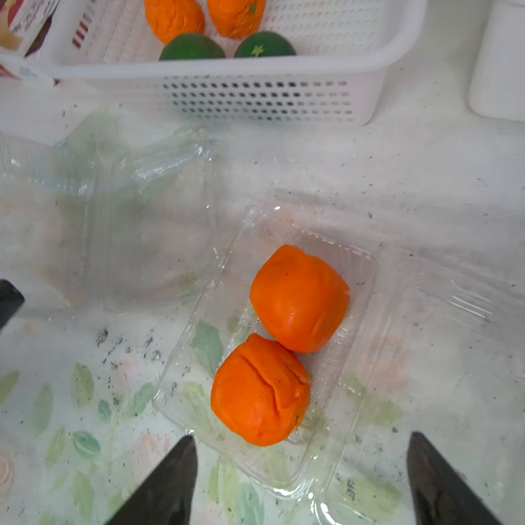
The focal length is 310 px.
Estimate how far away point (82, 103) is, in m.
0.42
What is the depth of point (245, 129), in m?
0.35
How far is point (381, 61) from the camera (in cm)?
20.5
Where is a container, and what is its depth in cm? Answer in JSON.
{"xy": [18, 211], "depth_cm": 39.4}
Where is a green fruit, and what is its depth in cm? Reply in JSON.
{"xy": [263, 44], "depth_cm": 29.1}
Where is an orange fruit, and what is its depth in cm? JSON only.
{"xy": [260, 392], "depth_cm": 21.2}
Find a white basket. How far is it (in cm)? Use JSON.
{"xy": [351, 31], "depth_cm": 34.5}
